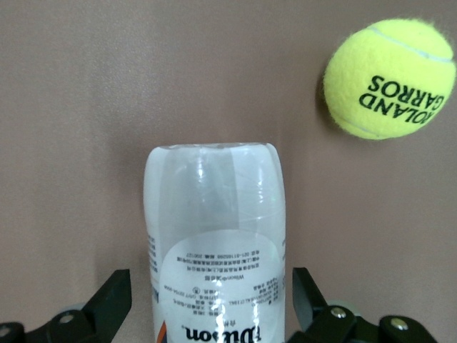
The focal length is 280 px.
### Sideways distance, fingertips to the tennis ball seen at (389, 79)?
Right: 3.6 in

